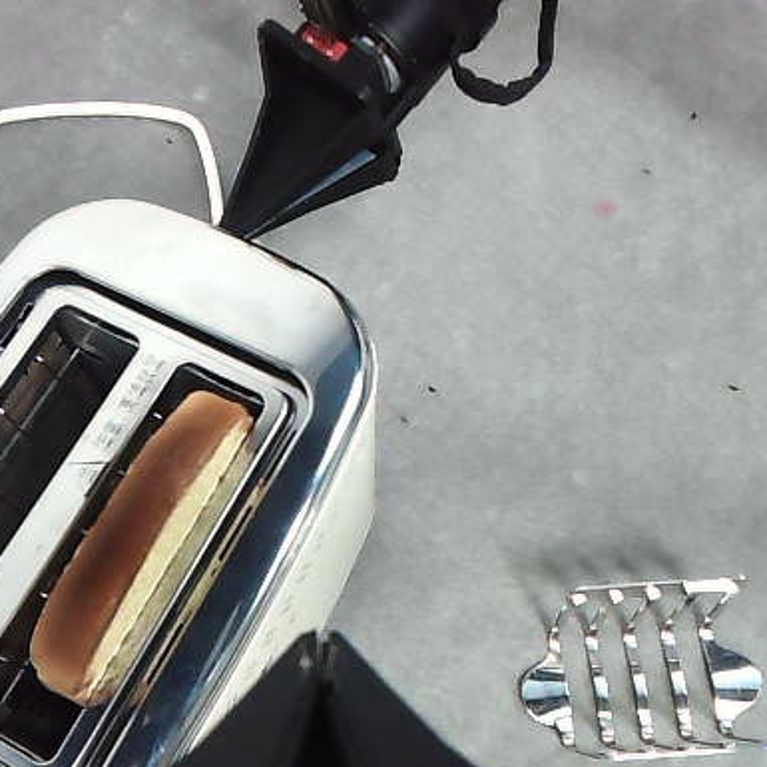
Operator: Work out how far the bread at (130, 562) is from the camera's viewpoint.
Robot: 27.4 cm
